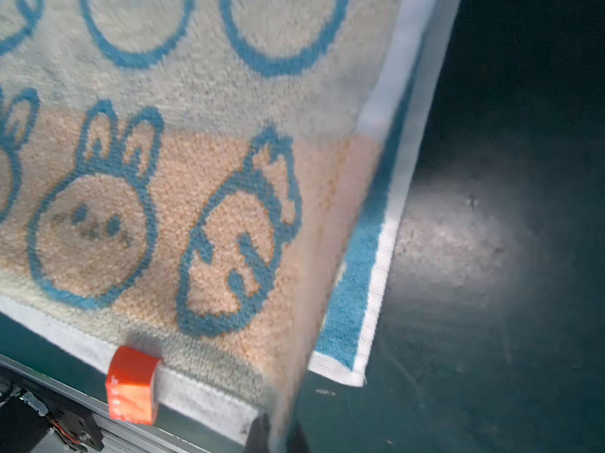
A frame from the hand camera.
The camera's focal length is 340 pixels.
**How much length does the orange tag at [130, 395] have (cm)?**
2.3 centimetres

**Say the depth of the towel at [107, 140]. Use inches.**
4.5 inches

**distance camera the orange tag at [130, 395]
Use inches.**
4.2 inches

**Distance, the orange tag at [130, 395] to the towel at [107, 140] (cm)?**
8.0 centimetres

